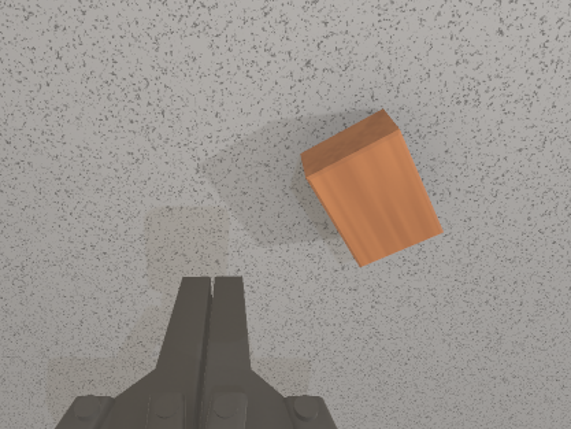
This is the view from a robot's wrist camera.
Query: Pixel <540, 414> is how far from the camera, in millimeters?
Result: Around 300 millimeters.
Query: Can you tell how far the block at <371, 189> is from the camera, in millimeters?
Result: Around 161 millimeters.
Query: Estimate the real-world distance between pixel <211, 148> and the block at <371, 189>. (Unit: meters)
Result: Around 0.069 meters.
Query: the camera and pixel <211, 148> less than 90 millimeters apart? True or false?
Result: False.
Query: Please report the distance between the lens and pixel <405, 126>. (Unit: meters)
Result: Around 0.174 meters.
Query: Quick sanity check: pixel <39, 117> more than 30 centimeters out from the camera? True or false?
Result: False.
